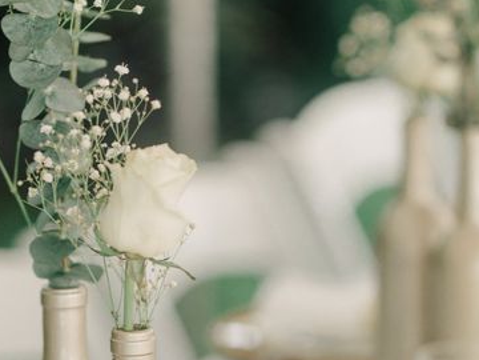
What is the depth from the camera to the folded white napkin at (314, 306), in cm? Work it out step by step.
Edge pixels: (253, 306), (376, 305)
Physical size across the view ≈ 13.2 cm
Size in pixels = √((376 - 253)² + (306 - 305)²) = 123 px
Focal length ≈ 3030 px
Distance from the camera = focal length × physical size / size in pixels = 3030 × 13.2 / 123 = 325.2 cm
